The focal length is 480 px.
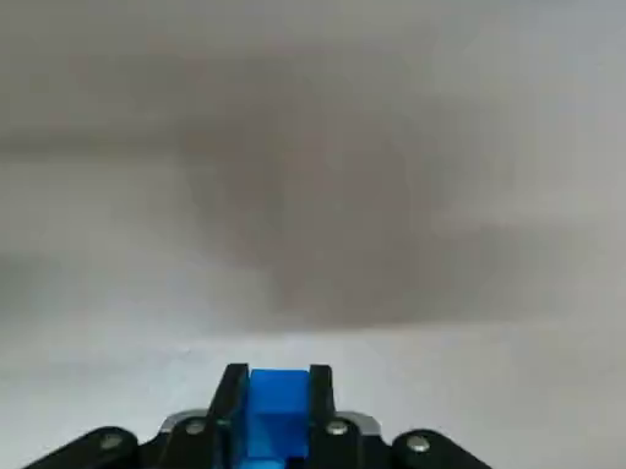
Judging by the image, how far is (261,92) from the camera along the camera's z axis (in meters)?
0.169

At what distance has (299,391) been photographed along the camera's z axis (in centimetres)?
13.8

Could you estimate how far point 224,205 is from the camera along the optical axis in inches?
7.24

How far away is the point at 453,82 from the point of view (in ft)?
0.555

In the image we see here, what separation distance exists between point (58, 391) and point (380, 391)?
14.8 centimetres

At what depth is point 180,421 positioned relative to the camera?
10.9cm

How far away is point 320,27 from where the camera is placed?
0.162 m

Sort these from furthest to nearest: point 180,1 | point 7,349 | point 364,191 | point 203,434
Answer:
point 7,349, point 364,191, point 180,1, point 203,434

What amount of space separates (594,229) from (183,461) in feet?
0.578

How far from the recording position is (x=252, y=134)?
17.4 centimetres

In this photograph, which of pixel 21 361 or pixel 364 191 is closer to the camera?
pixel 364 191

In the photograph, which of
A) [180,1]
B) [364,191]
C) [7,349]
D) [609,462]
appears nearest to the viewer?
[180,1]

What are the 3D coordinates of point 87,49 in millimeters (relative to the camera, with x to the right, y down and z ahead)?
(-78, -64, 162)

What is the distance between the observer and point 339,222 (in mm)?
188

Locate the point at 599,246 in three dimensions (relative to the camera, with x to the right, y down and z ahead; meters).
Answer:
(0.117, 0.005, 0.194)

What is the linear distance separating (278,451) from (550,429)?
0.163m

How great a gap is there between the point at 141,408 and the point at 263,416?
0.382 feet

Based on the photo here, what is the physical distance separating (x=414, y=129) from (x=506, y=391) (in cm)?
13.1

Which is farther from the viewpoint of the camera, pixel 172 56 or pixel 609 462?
pixel 609 462

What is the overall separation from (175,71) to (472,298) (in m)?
0.147

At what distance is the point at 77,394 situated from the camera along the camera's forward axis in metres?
0.216

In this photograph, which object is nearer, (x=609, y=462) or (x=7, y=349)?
(x=7, y=349)

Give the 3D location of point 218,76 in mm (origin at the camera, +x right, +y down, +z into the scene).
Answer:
(-33, -56, 167)
